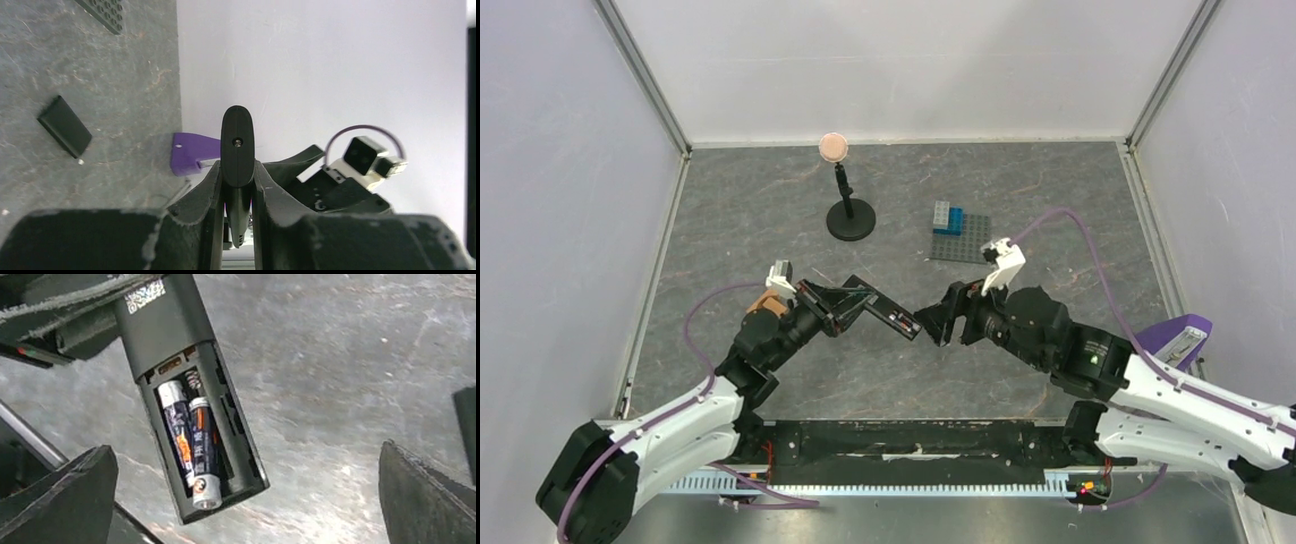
Operator: Does the camera see point (x=333, y=398) at a greater distance than point (x=425, y=527)? Write 1 for yes and 0 for no.
Robot: 1
Operator: I need the actual distance from point (x=333, y=398) to point (x=132, y=456), not the on-screen one. Use mm. Reply in plain English.
Robot: Straight line: 183 mm.
Operator: What is the distance between the camera and point (x=132, y=456) (mm)? Reply in plain English.
Robot: Around 464 mm.
